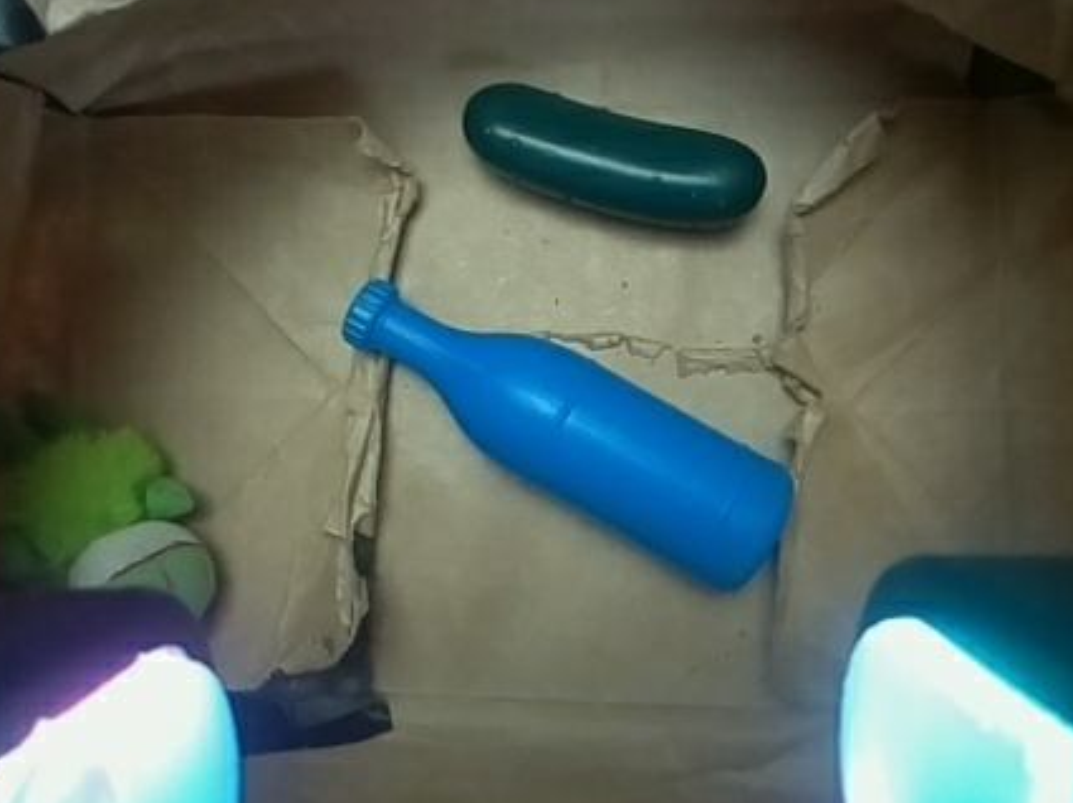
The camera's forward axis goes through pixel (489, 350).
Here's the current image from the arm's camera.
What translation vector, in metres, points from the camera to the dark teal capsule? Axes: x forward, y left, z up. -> [0.191, -0.028, 0.044]
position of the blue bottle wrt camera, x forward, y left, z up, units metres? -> [0.183, -0.020, -0.020]
